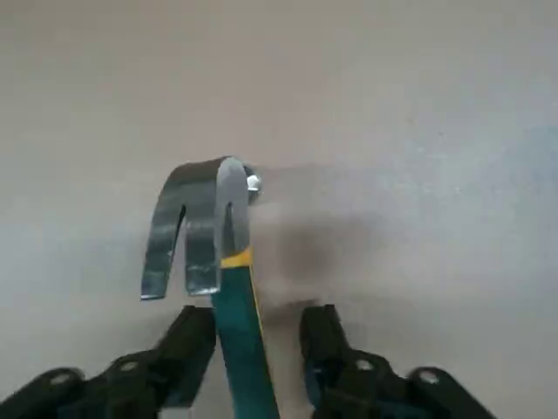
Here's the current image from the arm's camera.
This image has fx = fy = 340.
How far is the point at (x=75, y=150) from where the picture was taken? 201mm
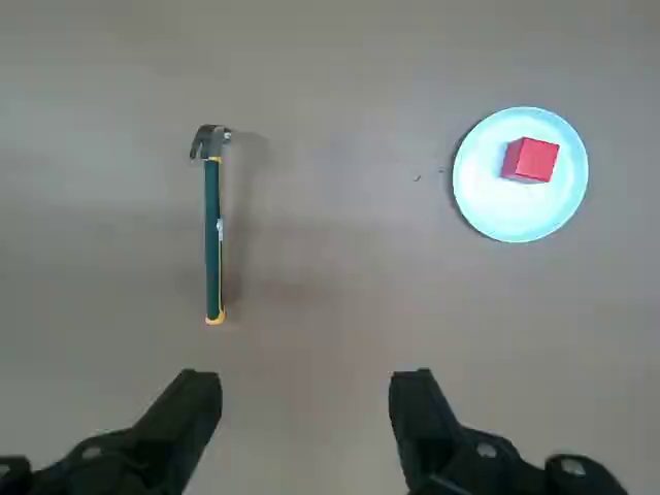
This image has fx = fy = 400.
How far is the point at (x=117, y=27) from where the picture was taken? 553mm
